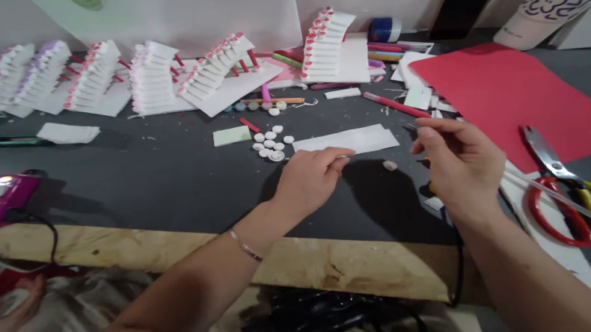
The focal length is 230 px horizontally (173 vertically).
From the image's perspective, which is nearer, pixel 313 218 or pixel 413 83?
pixel 313 218

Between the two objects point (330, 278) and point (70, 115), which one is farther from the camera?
point (70, 115)

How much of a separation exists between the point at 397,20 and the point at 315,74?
23.1 centimetres

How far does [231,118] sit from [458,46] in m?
0.504

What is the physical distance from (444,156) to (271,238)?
0.226m

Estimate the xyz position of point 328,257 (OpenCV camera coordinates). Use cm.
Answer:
(4.2, 15.1, 33.2)

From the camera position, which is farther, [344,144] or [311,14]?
[311,14]

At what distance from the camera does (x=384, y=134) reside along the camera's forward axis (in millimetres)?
377

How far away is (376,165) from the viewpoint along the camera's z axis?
363 millimetres

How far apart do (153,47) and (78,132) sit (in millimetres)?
251

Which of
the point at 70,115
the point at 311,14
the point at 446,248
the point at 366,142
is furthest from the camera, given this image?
the point at 70,115

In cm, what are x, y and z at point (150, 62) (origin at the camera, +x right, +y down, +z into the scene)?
(-28.7, -26.9, 42.0)

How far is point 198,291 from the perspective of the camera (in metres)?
0.284

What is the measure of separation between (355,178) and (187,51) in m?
0.486

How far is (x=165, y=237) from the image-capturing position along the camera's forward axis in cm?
36.5

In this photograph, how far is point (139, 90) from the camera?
43.5 centimetres

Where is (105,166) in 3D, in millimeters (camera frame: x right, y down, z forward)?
(-337, -1, 421)

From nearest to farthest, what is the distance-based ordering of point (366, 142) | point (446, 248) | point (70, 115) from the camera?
point (446, 248) < point (366, 142) < point (70, 115)

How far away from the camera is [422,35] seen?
44.0 centimetres

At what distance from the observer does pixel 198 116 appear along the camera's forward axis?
0.439m

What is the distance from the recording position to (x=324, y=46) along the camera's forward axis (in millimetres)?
396

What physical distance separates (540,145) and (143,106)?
0.674 m

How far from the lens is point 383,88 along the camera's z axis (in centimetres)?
41.6
